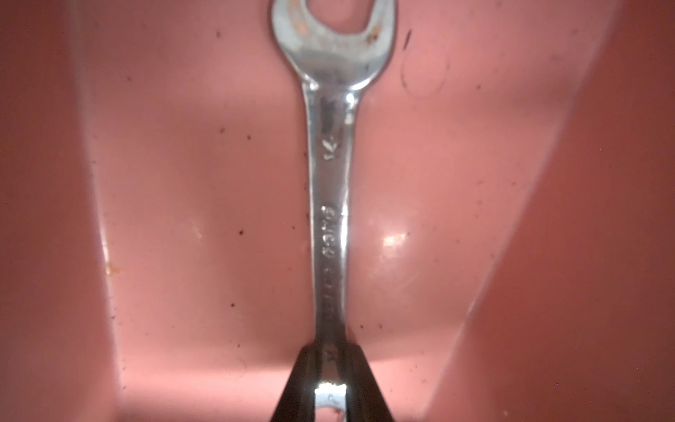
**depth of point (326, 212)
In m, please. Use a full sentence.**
From the viewpoint of this photo, point (326, 212) is 0.073 meters away.

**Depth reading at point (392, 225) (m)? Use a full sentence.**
The estimated depth of point (392, 225) from the camera is 0.078 meters.

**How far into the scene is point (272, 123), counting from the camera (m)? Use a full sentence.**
Along the camera's viewing axis, point (272, 123) is 0.064 meters out.

